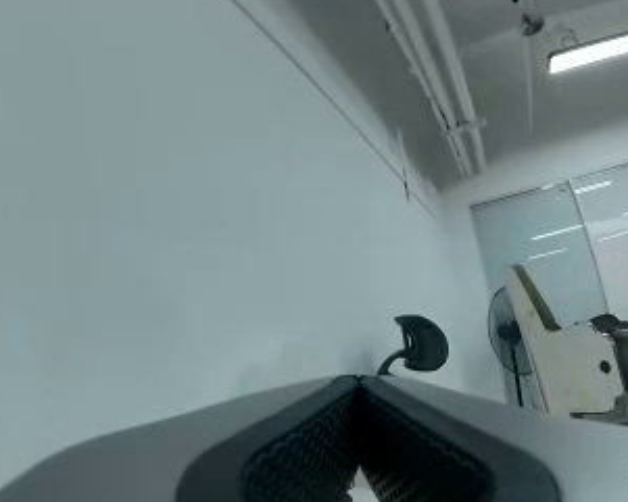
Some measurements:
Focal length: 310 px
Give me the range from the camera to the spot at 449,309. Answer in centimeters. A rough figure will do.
247 cm
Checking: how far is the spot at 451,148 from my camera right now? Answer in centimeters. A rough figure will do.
267 cm
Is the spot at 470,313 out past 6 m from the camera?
no
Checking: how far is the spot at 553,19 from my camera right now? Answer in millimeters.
1953 mm
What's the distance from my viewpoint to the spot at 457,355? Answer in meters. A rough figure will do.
2.45 m
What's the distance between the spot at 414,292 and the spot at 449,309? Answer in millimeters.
930 mm
